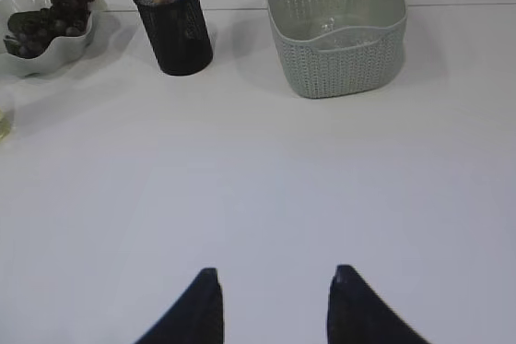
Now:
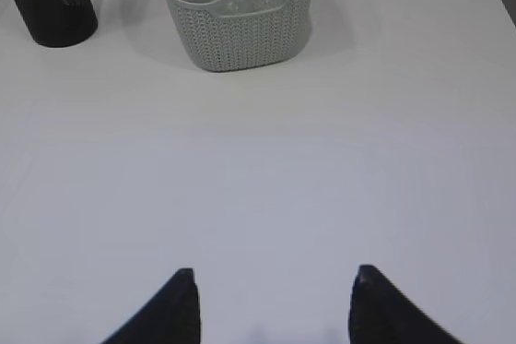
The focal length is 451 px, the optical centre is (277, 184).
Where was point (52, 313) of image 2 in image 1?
[167, 300]
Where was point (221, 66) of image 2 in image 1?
[317, 94]
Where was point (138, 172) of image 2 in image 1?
[241, 186]
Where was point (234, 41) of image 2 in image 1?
[331, 72]
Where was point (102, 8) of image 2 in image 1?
[217, 41]
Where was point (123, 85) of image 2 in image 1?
[231, 109]
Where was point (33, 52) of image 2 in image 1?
[160, 80]
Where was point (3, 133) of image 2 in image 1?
[135, 148]
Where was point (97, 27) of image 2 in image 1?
[212, 58]
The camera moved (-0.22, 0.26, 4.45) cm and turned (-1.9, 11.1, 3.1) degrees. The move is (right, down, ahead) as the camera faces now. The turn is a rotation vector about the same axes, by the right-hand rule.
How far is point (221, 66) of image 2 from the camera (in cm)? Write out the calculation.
Match in image 1: (317, 94)
Lens distortion: small
Without the rotation = (317, 94) rotated by (1.9, -11.1, -3.1) degrees = (224, 78)
Parallax in y = 78 - 66 = 12 px
Pixels from centre = 78 - 184 = -106 px
Depth = (focal length · move down - pixels from centre · move ahead) / parallax = (451 · 0.26 - (-106) · 4.45) / 12 = (117.26 - (-471.7)) / 12 = 588.96 / 12 = 49.1 cm
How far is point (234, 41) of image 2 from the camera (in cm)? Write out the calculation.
Match in image 1: (331, 72)
Lens distortion: small
Without the rotation = (331, 72) rotated by (1.9, -11.1, -3.1) degrees = (237, 56)
Parallax in y = 56 - 41 = 15 px
Pixels from centre = 56 - 184 = -128 px
Depth = (focal length · move down - pixels from centre · move ahead) / parallax = (451 · 0.26 - (-128) · 4.45) / 15 = (117.26 - (-569.6)) / 15 = 686.86 / 15 = 45.8 cm
